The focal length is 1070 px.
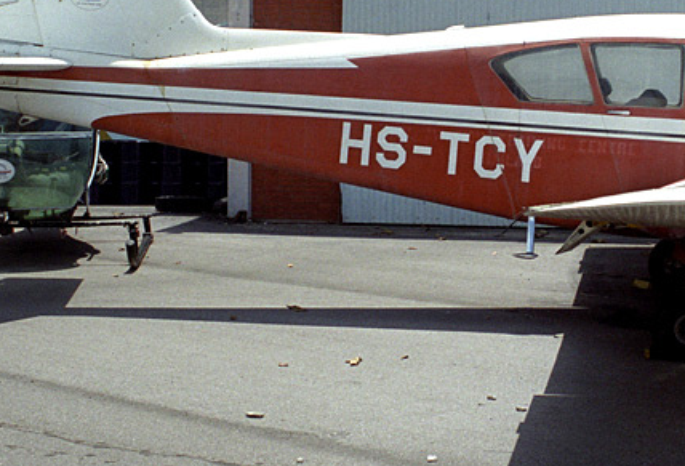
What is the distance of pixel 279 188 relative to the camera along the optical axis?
54.6 feet

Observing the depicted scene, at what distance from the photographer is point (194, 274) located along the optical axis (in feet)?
36.5

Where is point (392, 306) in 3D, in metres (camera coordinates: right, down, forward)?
(0.44, 0.63, 9.24)

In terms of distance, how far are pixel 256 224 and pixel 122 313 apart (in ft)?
24.0

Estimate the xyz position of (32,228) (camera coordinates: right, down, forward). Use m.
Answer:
(-3.32, -0.06, 12.19)

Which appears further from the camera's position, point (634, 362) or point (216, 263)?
point (216, 263)

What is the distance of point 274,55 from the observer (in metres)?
9.04

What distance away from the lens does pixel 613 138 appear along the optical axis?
7922 mm

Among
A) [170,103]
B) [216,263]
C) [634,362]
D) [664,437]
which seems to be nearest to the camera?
[664,437]

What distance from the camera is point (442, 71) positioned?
27.7 ft

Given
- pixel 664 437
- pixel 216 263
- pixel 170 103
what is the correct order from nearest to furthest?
pixel 664 437 < pixel 170 103 < pixel 216 263

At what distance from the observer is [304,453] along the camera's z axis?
5.22 metres

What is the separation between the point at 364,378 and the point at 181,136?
3.37 metres

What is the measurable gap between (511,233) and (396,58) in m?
6.94

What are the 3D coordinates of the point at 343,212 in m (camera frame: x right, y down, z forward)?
(0.04, -0.32, 16.35)

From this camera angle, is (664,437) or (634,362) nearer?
(664,437)

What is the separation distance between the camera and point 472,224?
15.7 m

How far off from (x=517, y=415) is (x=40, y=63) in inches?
213

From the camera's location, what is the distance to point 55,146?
38.0ft

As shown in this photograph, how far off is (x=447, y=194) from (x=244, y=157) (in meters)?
1.80

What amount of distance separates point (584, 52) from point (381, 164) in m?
1.84

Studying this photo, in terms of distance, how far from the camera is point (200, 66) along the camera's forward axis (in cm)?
915
